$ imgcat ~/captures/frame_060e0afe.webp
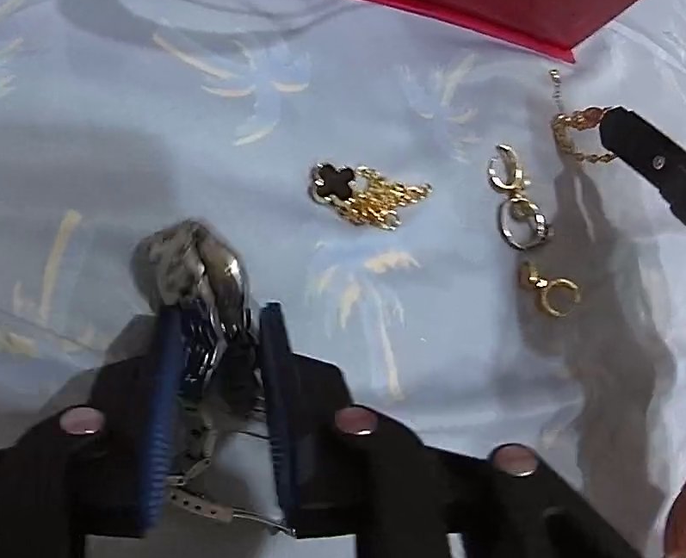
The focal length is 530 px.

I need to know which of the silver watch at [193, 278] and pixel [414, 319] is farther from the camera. Pixel [414, 319]
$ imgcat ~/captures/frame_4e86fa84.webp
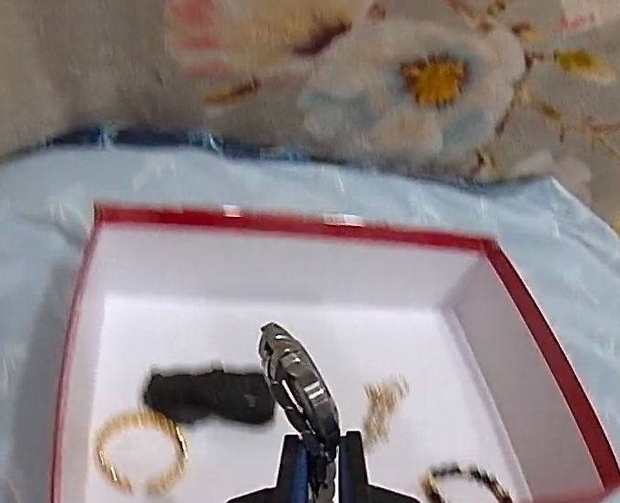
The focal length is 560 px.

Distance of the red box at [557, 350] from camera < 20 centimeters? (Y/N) N
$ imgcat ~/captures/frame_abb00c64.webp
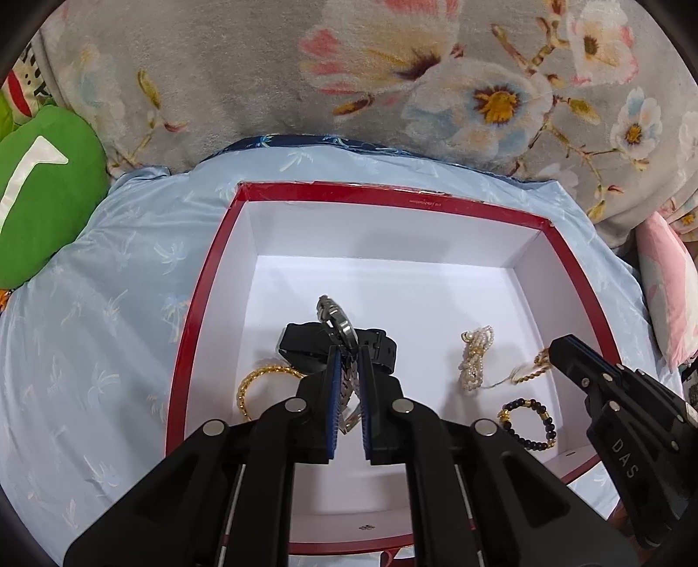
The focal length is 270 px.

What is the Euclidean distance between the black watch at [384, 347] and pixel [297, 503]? Roughly 14 centimeters
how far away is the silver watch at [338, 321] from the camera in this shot Roughly 13 centimeters
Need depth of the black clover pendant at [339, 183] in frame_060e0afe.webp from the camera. Roughly 16 centimeters
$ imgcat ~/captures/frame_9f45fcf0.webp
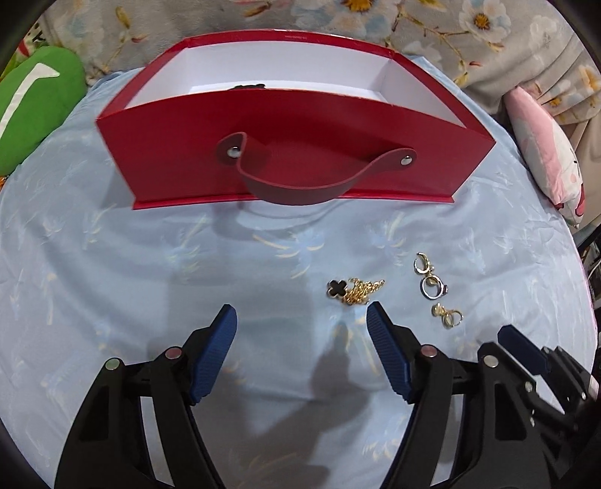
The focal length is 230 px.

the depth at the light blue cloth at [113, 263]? Roughly 14 centimeters
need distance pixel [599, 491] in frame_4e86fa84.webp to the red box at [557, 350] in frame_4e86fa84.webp Roughly 12 centimeters
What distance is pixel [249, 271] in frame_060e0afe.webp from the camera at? Roughly 14 centimeters
